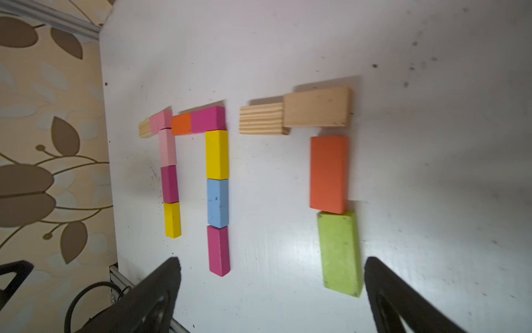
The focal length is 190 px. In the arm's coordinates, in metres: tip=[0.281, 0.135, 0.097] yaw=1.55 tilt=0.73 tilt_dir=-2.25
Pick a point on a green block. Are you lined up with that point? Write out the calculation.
Green block: at (340, 250)
Where the gripper would land if lowered straight down: (325, 223)
Error right in the picture ≈ 0.012 m
Error up in the picture ≈ -0.020 m
Picture right, in the arm's axes = (cos(yaw), sin(yaw)) = (cos(1.55), sin(1.55)) = (0.021, 1.000)
Picture up, in the arm's axes = (-sin(yaw), cos(yaw)) = (-1.000, 0.021)
Move = error right × picture right + error up × picture up = 0.012 × (0.021, 1.000) + (-0.020) × (-1.000, 0.021) = (0.020, 0.012) m
Target = tip + move = (0.281, 0.135) + (0.020, 0.012) = (0.301, 0.147) m
Distance to move = √(0.020² + 0.012²) = 0.023 m
Lined up (within 0.02 m)? 0.023 ≥ 0.02, so no
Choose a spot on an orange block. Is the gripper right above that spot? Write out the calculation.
Orange block: at (327, 172)
Where the gripper would land if lowered straight down: (325, 223)
Error right in the picture ≈ 0.001 m
Error up in the picture ≈ 0.041 m
Picture right, in the arm's axes = (cos(yaw), sin(yaw)) = (cos(1.55), sin(1.55)) = (0.021, 1.000)
Picture up, in the arm's axes = (-sin(yaw), cos(yaw)) = (-1.000, 0.021)
Move = error right × picture right + error up × picture up = 0.001 × (0.021, 1.000) + 0.041 × (-1.000, 0.021) = (-0.041, 0.002) m
Target = tip + move = (0.281, 0.135) + (-0.041, 0.002) = (0.240, 0.137) m
Distance to move = √((-0.041)² + 0.002²) = 0.041 m
Lined up (within 0.02 m)? 0.041 ≥ 0.02, so no
